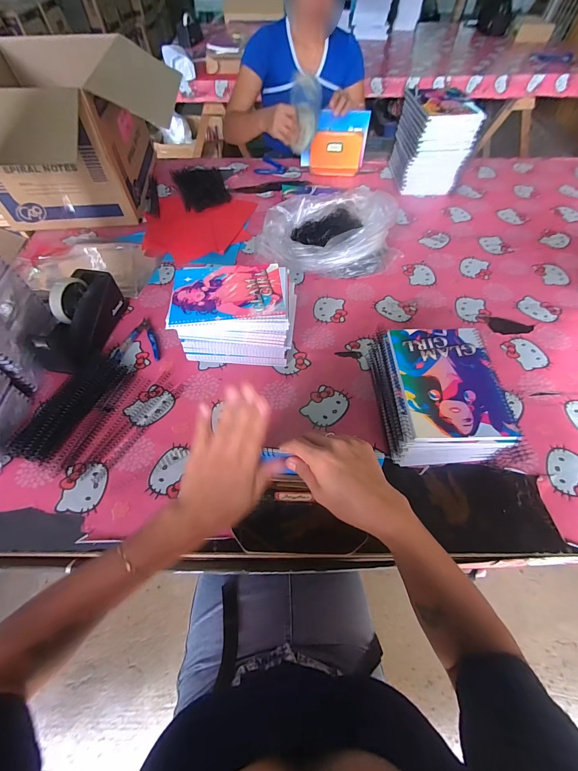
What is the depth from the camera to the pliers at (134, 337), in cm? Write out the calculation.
Edges: (110, 353), (160, 353)
Real size across the line of sight ≈ 10.2 cm
Size in the image = 160 - 110 = 50 px
Focal length ≈ 320 px
Depth = focal length * real size / size in the image = 320 * 10.2 / 50 = 65.3 cm
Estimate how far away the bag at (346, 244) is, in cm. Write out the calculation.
Edges: (258, 235), (389, 234)
Real size across the line of sight ≈ 31.4 cm
Size in the image = sqrt((389 - 258)^2 + (235 - 234)^2) = 131 px
Depth = focal length * real size / size in the image = 320 * 31.4 / 131 = 76.7 cm
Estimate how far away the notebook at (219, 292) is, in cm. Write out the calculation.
Edges: (170, 298), (287, 293)
Real size across the line of sight ≈ 20.9 cm
Size in the image = sqrt((287 - 170)^2 + (298 - 293)^2) = 117 px
Depth = focal length * real size / size in the image = 320 * 20.9 / 117 = 57.2 cm
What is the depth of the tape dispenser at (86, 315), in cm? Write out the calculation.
Edges: (109, 273), (51, 371)
Real size across the line of sight ≈ 21.9 cm
Size in the image = sqrt((109 - 51)^2 + (371 - 273)^2) = 114 px
Depth = focal length * real size / size in the image = 320 * 21.9 / 114 = 61.5 cm
